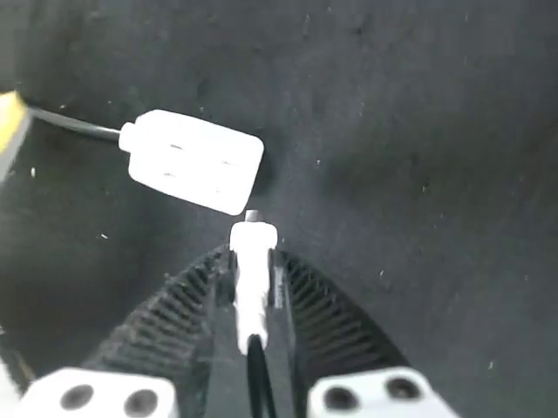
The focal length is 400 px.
longest dimension the white plug at column 202, row 163
=> 0.058 m.
Measure the width of the white plug at column 202, row 163 from the image.
=> 0.032 m, roughly.
Guess how far the white plug at column 202, row 163 is from the lens.
=> Roughly 0.151 m.
